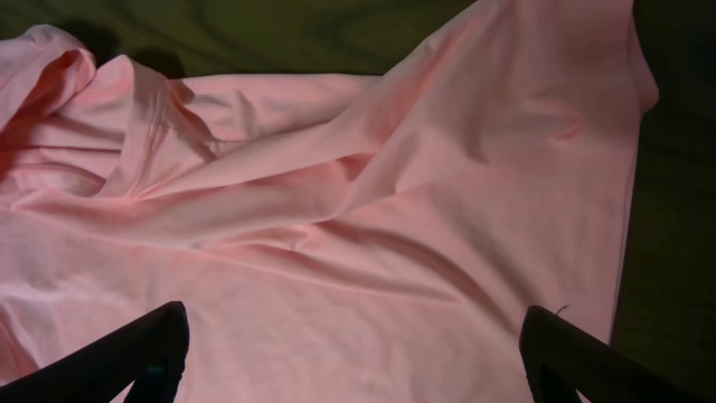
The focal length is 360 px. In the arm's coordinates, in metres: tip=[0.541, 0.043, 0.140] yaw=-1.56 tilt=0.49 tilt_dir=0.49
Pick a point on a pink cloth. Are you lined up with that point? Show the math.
Pink cloth: pixel (356, 213)
Going straight down, the gripper lands at: (409, 254)
Gap right in the picture ≈ -0.036 m
Gap up in the picture ≈ 0.026 m
Picture right, in the arm's axes = (cos(yaw), sin(yaw)) = (cos(-1.56), sin(-1.56)) = (0.011, -1.000)
Picture up, in the arm's axes = (-sin(yaw), cos(yaw)) = (1.000, 0.011)
Move = gap right × picture right + gap up × picture up = -0.036 × (0.011, -1.000) + 0.026 × (1.000, 0.011) = (0.026, 0.036) m
Target = tip + move = (0.541, 0.043) + (0.026, 0.036) = (0.567, 0.079) m
Length of the move = √(0.026² + 0.036²) = 0.044 m
Lined up (within 0.02 m)? 0.044 ≥ 0.02, so no
